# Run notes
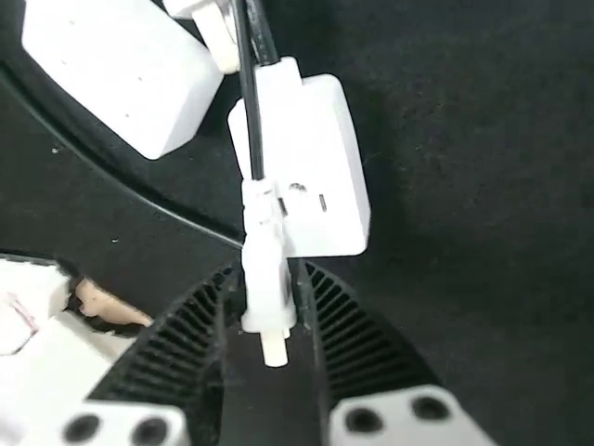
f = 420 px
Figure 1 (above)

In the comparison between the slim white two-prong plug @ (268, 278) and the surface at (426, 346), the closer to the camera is the slim white two-prong plug @ (268, 278).
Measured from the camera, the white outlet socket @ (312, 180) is 4.5 inches away.
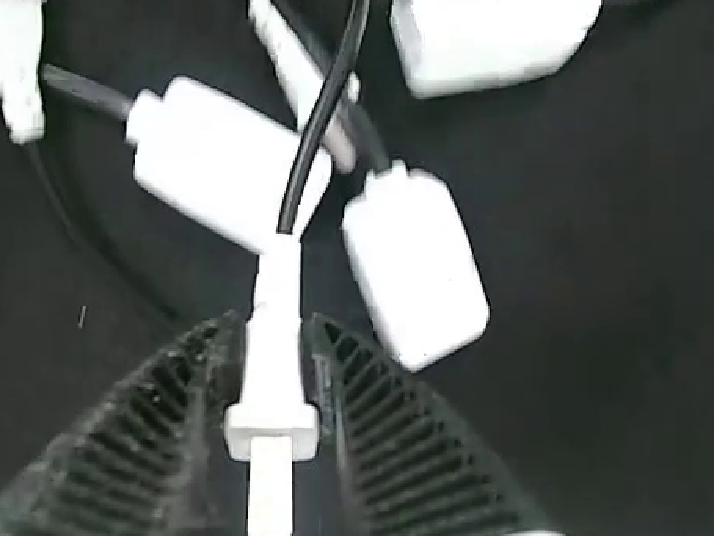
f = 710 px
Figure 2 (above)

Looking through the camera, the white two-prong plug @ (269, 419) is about 4.6 inches away.
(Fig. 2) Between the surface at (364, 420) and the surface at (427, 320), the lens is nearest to the surface at (364, 420).
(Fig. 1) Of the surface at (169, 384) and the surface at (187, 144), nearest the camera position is the surface at (169, 384).
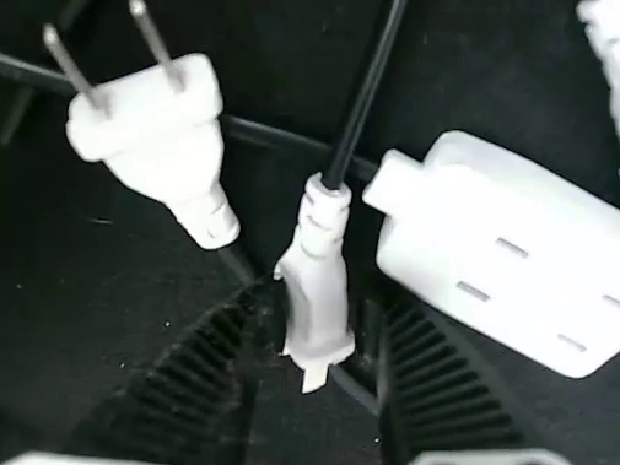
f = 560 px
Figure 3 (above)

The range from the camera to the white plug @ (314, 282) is 4.5 inches.
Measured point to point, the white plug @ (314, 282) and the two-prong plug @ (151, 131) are 1.7 inches apart.
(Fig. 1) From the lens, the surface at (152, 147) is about 4.5 inches away.
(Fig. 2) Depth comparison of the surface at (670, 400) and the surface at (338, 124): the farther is the surface at (670, 400).
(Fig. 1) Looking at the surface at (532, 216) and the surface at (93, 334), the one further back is the surface at (93, 334).
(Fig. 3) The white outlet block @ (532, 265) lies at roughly 3.9 inches from the camera.
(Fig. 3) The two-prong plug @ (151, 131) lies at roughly 3.9 inches from the camera.
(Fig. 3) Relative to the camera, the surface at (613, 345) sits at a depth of 4.2 inches.
